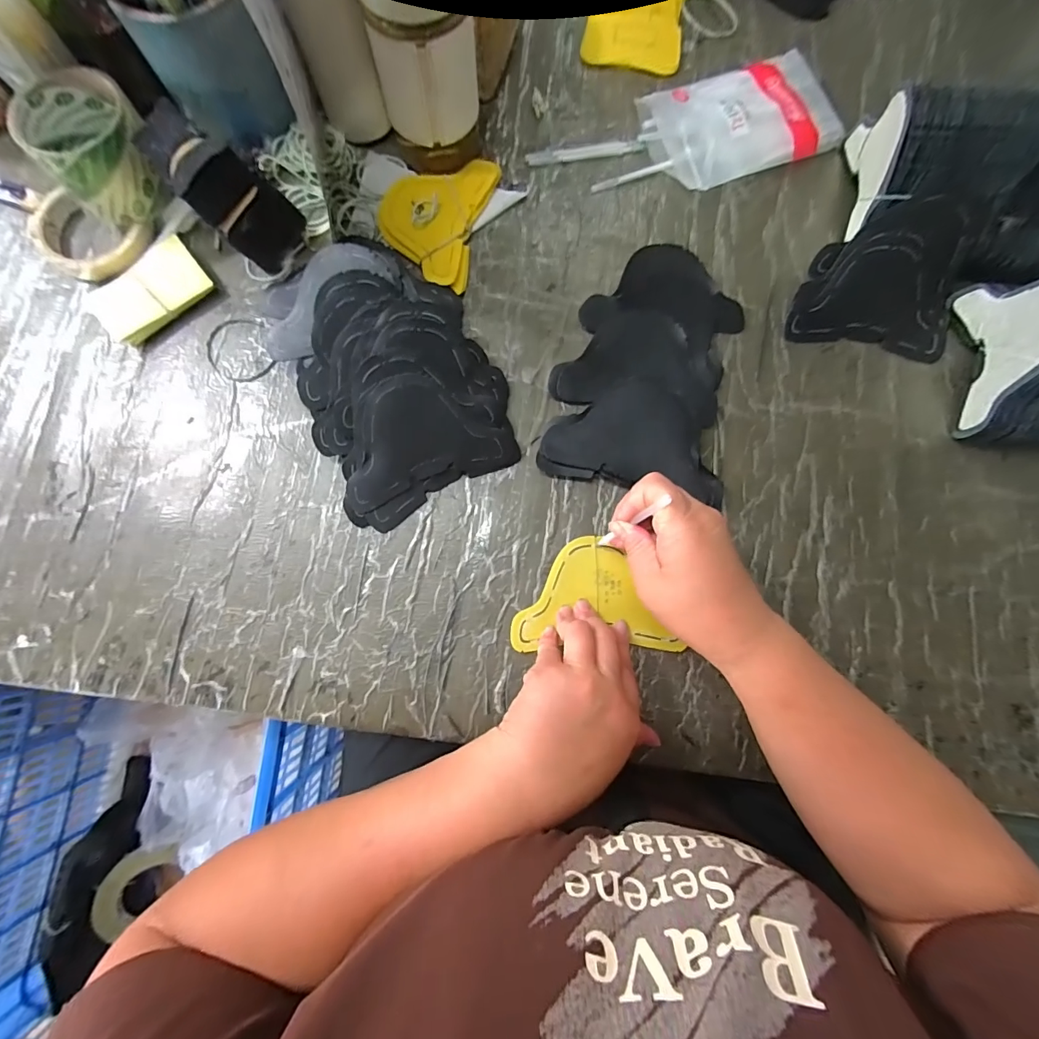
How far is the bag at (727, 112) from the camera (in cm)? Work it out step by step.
Opposite edges: (648, 152), (827, 96)
True size ≈ 18.3 cm
Size in pixels = √((827 − 648)² + (152 − 96)²) = 188 px
Focal length ≈ 440 px
Distance = focal length × true size ÷ size in pixels = 440 × 18.3 ÷ 188 = 42.8 cm
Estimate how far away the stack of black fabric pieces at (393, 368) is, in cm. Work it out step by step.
Opposite edges: (325, 247), (447, 486)
True size ≈ 22.0 cm
Size in pixels = √((447 − 325)² + (486 − 247)²) = 268 px
Distance = focal length × true size ÷ size in pixels = 440 × 22.0 ÷ 268 = 36.1 cm
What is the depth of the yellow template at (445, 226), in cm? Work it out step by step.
Opposite edges: (479, 159), (439, 286)
True size ≈ 12.5 cm
Size in pixels = √((479 − 439)² + (286 − 159)²) = 133 px
Distance = focal length × true size ÷ size in pixels = 440 × 12.5 ÷ 133 = 41.4 cm
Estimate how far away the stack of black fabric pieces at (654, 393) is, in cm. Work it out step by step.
Opposite edges: (667, 243), (627, 488)
True size ≈ 21.5 cm
Size in pixels = √((667 − 627)² + (488 − 243)²) = 248 px
Distance = focal length × true size ÷ size in pixels = 440 × 21.5 ÷ 248 = 38.1 cm
